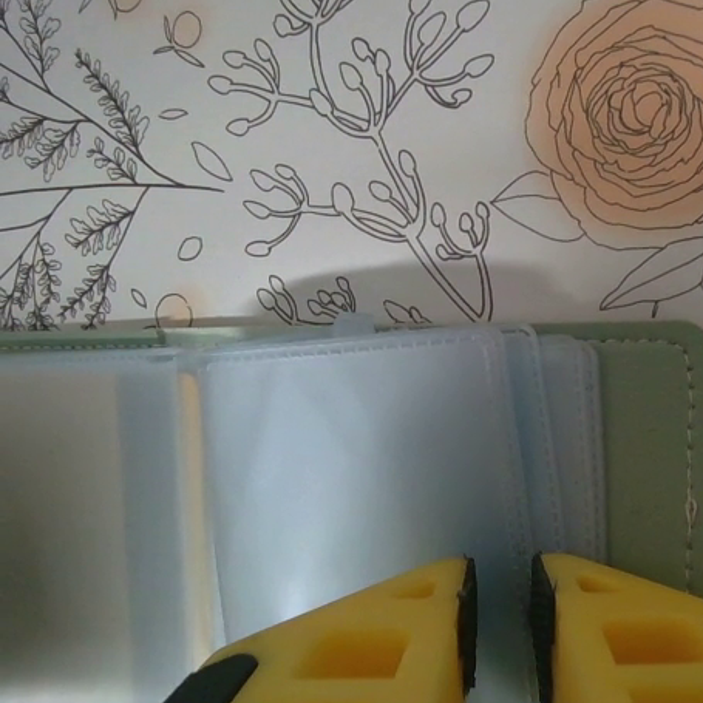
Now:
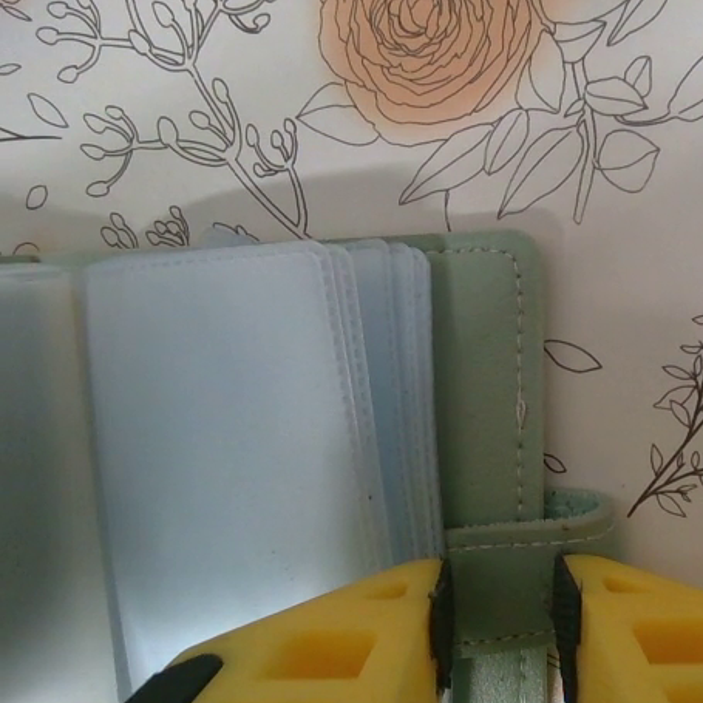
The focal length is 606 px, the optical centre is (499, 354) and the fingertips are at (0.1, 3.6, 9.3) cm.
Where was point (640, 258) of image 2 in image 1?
out of view
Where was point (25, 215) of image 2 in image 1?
[175, 265]
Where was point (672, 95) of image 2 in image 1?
out of view
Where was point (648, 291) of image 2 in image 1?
out of view
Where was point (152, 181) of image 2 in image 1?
[319, 248]
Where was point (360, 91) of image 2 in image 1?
[567, 185]
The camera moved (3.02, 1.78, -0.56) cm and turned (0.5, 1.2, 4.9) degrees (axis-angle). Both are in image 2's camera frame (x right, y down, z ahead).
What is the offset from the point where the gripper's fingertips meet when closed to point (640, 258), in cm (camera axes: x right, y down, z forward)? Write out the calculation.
Match in image 1: out of view, so can't triangulate
Depth ≈ 9.2 cm
Right of the camera = (x - centre x) · depth / focal length = (640 - 499) · 9.2 / 606 = 2.1 cm
Down from the camera = (y - centre y) · depth / focal length = (258 - 354) · 9.2 / 606 = -1.5 cm
From the fingertips = (right, down, depth) - fingertips = (2.1, -1.5, 9.2) - (0.1, 3.6, 9.3) = (2.0, -5.1, -0.1) cm
If I closed now, would that point be between the fingertips? no
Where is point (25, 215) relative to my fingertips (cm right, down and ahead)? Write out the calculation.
Match in image 1: (175, 265)
Lens distortion: small
With the camera's turn undone = (175, 265) rotated by (-0.5, -1.2, -4.9) degrees = (153, 298)
Disparity in x = 153 - 25 = 128 px
Pixels from centre = 153 - 499 = -346 px
Depth = (focal length · move right - pixels from centre · move ahead) / disparity = (606 · 3.02 - (-346) · (-0.56)) / 128 = (1830.12 - 193.76) / 128 = 1636.36 / 128 = 12.8 cm
Right of the camera ≈ -10.2 cm
Down from the camera ≈ -3.0 cm
From the fingertips = (right, down, depth) - fingertips = (-10.2, -3.0, 12.8) - (0.1, 3.6, 9.3) = (-10.3, -6.6, 3.5) cm
If I closed now, would that point be between the fingertips? no
